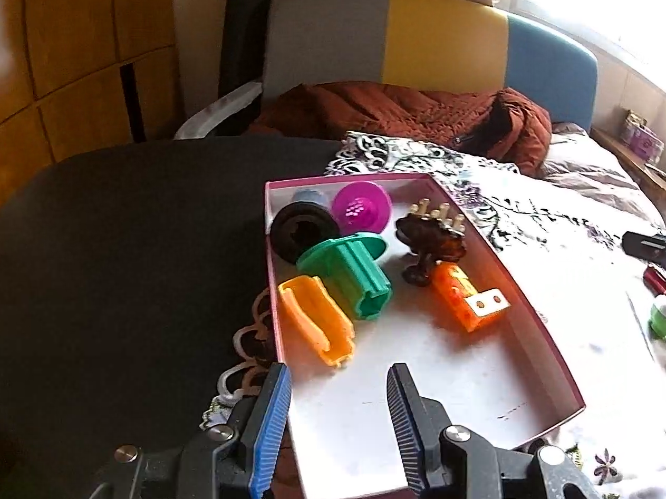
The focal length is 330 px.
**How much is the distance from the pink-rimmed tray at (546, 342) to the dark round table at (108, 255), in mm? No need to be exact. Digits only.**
424

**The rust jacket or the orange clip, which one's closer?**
orange clip

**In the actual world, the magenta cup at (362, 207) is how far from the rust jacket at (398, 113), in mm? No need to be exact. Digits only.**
544

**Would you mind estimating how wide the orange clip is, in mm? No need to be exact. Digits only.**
32

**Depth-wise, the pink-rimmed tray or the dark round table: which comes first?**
pink-rimmed tray

